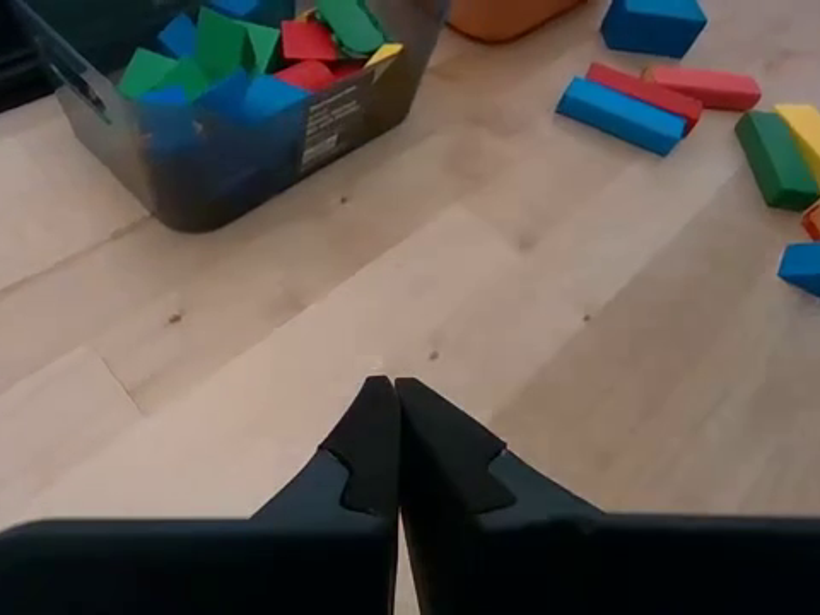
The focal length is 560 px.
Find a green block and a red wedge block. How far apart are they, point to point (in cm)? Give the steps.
Green block: pixel (781, 171), depth ≈ 32.9 cm
Red wedge block: pixel (672, 101), depth ≈ 35.8 cm
Difference across the image ≈ 7.2 cm
Depth difference = 35.8 - 32.9 = 2.9 cm
Straight-line distance = sqrt(difference across the image^2 + depth difference^2) = sqrt(7.2^2 + 2.9^2) = 7.8 cm
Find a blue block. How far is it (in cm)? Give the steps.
Pixel: (638, 122)
Edges: (565, 92), (679, 139)
Size in the image = sqrt((679 - 565)^2 + (139 - 92)^2) = 123 px
Real size ≈ 7.4 cm
Depth = focal length * real size / size in the image = 560 * 7.4 / 123 = 33.7 cm
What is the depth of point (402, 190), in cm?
31.0
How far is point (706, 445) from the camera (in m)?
0.243
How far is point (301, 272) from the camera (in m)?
0.273
